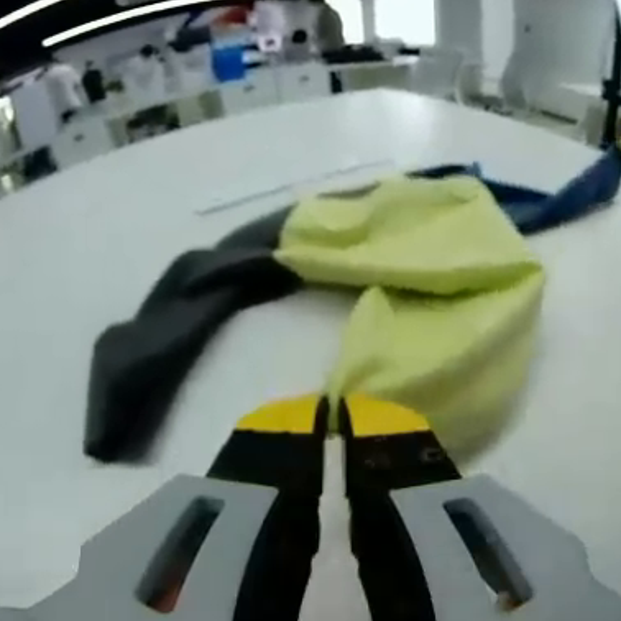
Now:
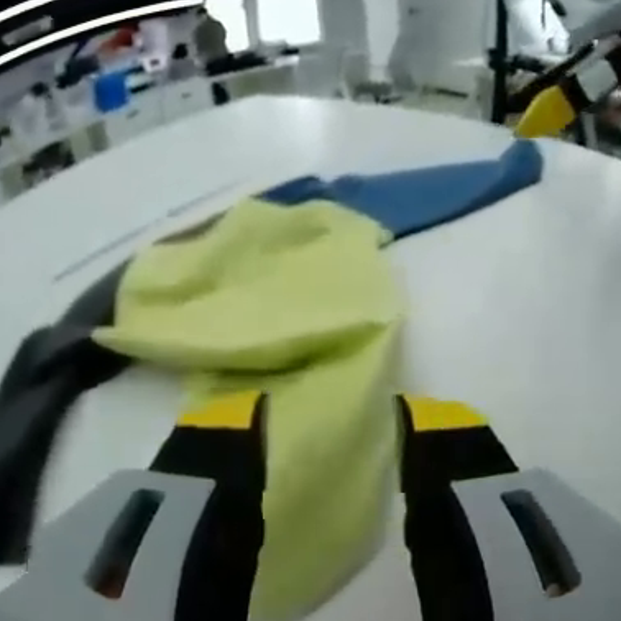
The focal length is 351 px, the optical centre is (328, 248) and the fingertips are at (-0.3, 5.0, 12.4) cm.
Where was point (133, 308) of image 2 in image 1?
[297, 243]
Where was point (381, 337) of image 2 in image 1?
[534, 277]
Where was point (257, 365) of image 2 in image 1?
[430, 288]
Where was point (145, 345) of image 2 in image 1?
[328, 265]
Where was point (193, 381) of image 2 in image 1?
[366, 299]
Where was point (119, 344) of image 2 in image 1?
[300, 263]
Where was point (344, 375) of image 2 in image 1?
[497, 310]
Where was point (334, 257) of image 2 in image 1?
[483, 219]
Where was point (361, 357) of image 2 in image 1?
[515, 292]
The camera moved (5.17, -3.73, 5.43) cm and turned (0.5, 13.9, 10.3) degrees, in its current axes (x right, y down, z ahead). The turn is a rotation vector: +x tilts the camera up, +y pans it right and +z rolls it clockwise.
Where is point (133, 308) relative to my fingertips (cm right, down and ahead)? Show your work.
Same point in image 1: (297, 243)
Lens distortion: too large to triangulate
Depth by eye ≈ 24.6 cm
Right of the camera ≈ -15.6 cm
Down from the camera ≈ 4.7 cm
From the fingertips = (right, down, depth) − fingertips = (-15.6, 4.7, 24.6) − (-0.3, 5.0, 12.4) = (-15.3, -0.3, 12.2) cm
Between the fingers? no
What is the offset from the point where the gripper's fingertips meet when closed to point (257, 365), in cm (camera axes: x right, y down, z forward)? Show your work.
Same point in image 1: (430, 288)
Lens distortion: too large to triangulate
Depth by eye ≈ 18.5 cm
Right of the camera ≈ -4.0 cm
Down from the camera ≈ 6.5 cm
From the fingertips = (right, down, depth) − fingertips = (-4.0, 6.5, 18.5) − (-0.3, 5.0, 12.4) = (-3.7, 1.5, 6.1) cm
Between the fingers? no
